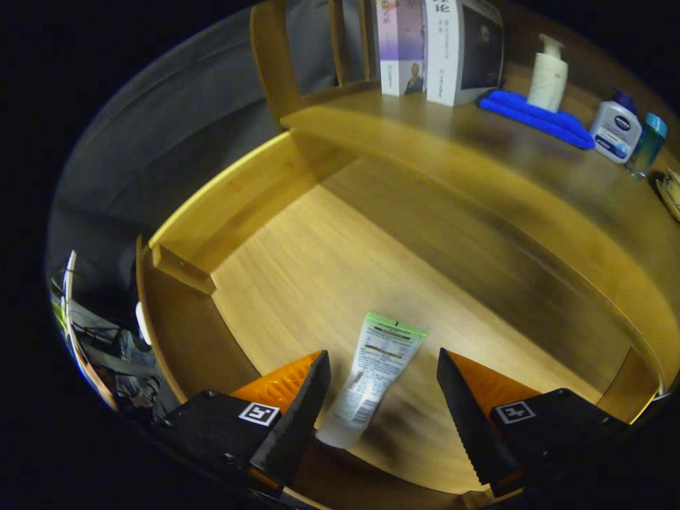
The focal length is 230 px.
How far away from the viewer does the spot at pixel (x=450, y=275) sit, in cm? about 19.6 centimetres
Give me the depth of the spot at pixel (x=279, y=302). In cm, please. about 22.3 centimetres
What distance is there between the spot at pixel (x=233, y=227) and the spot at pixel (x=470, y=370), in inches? about 10.9 inches
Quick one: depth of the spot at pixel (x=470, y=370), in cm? about 9.5 centimetres
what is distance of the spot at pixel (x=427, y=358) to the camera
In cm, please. about 16.2 centimetres
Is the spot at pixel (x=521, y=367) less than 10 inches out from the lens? yes
